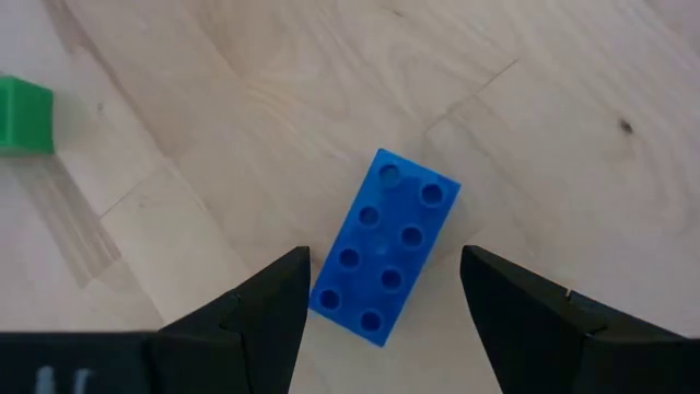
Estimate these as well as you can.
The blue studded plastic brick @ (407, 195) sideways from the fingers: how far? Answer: 0.9 cm right
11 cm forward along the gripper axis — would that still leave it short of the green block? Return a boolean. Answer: False
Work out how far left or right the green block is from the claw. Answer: 16.5 cm left
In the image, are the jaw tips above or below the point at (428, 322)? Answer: Above
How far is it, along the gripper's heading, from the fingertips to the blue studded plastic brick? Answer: 2.1 cm
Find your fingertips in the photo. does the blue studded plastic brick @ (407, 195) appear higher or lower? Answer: Higher
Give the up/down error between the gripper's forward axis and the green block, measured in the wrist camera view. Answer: 4.2 cm up
